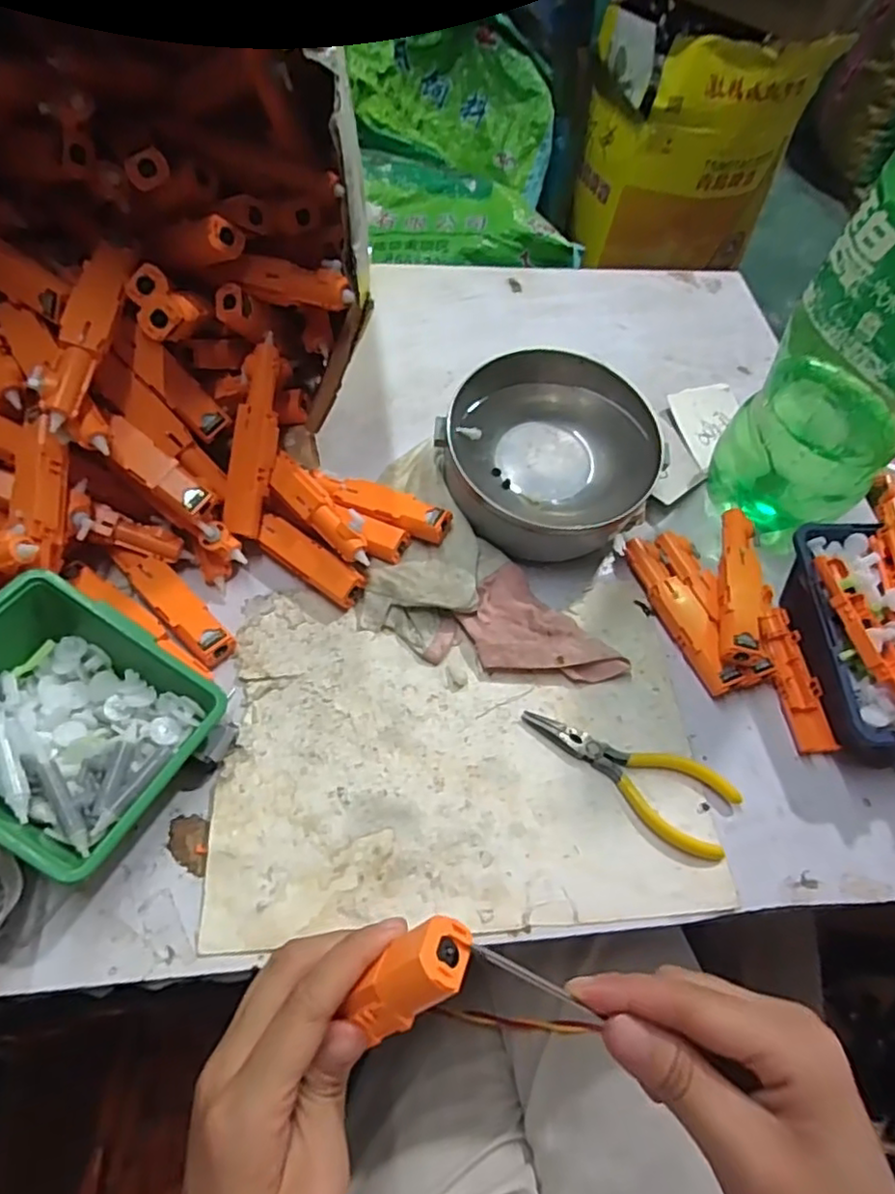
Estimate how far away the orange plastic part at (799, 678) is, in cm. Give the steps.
Edges: (767, 598), (824, 755)
Physical span parallel to the image plane ≈ 11.1 cm
Span in pixels = √((824 - 767)² + (755 - 598)²) = 167 px
Focal length ≈ 650 px
Distance from the camera = focal length × physical span / span in pixels = 650 × 11.1 / 167 = 43.2 cm
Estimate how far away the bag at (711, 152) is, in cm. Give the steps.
Edges: (585, 265), (850, 38)
Physical span parallel to the image plane ≈ 53.8 cm
Span in pixels = √((850 - 585)² + (265 - 38)²) = 349 px
Distance from the camera = focal length × physical span / span in pixels = 650 × 53.8 / 349 = 100.2 cm
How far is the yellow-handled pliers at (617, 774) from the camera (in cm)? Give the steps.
Edges: (522, 714), (723, 858)
Physical span parallel to the image plane ≈ 14.7 cm
Span in pixels = √((723 - 522)² + (858 - 714)²) = 247 px
Distance from the camera = focal length × physical span / span in pixels = 650 × 14.7 / 247 = 38.7 cm
